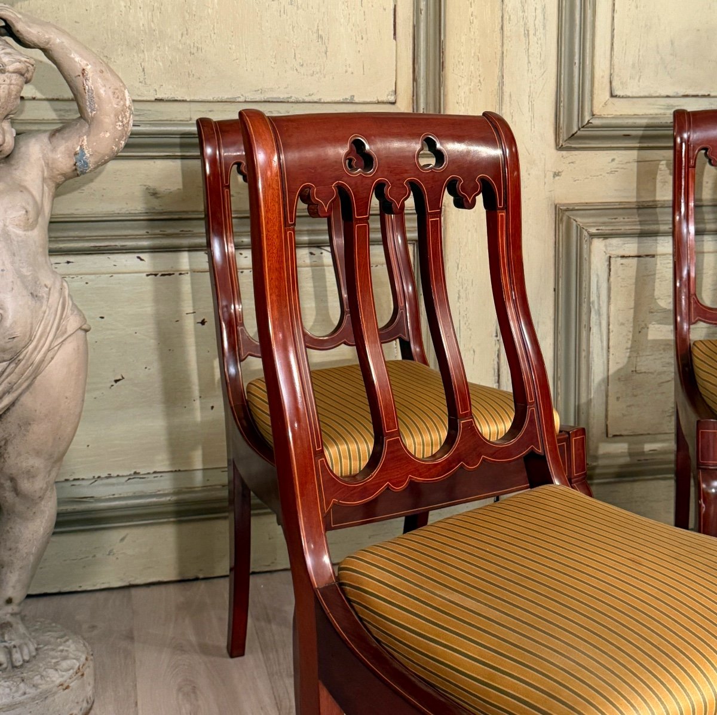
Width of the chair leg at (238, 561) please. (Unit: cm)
Somewhere near 3 cm.

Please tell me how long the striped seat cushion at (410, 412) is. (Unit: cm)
Maybe 44 cm.

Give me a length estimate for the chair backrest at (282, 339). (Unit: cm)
Roughly 49 cm at its longest.

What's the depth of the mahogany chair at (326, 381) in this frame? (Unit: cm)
Roughly 212 cm from the viewpoint.

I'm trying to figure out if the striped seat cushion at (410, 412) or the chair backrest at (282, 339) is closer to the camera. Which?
Going with the chair backrest.

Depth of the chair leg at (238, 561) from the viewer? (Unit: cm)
It's roughly 217 cm from the lens.

